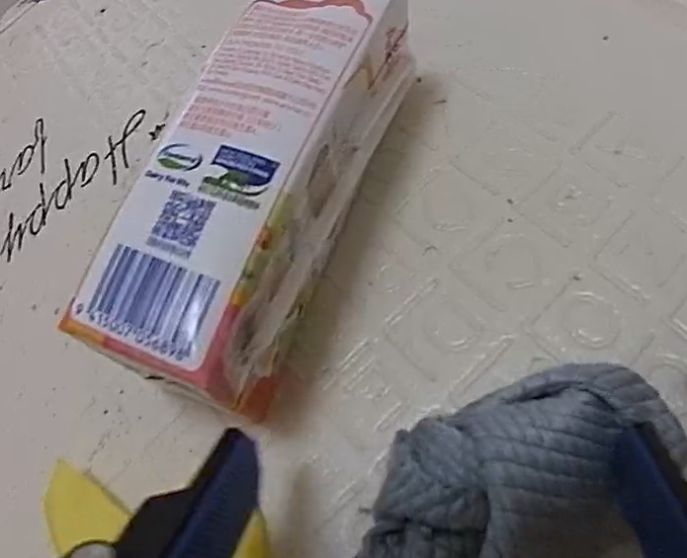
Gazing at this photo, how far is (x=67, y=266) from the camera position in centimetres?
20.0

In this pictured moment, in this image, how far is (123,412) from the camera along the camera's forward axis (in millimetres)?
166

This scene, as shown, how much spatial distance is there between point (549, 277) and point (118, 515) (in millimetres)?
127

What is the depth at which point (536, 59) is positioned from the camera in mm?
177

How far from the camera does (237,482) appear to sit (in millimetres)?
107

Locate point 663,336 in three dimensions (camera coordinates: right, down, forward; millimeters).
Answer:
(74, 13, 126)

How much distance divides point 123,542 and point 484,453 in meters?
0.06

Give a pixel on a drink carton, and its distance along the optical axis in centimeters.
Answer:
[257,195], 12.0 centimeters

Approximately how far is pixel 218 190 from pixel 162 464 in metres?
0.08

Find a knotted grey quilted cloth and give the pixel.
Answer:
(435, 550)

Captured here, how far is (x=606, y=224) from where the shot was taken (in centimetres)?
14.4

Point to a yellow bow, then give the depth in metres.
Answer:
(79, 506), 0.148 metres

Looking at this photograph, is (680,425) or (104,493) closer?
(680,425)

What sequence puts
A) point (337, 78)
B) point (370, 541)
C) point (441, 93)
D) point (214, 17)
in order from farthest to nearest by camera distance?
point (214, 17), point (441, 93), point (337, 78), point (370, 541)

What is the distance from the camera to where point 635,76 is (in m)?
0.16

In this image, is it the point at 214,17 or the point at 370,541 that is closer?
the point at 370,541

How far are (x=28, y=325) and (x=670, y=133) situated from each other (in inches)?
8.52

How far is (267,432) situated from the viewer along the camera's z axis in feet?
0.49

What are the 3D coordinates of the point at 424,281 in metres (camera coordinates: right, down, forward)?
(0.021, 0.001, 0.153)

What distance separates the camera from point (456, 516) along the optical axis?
98mm
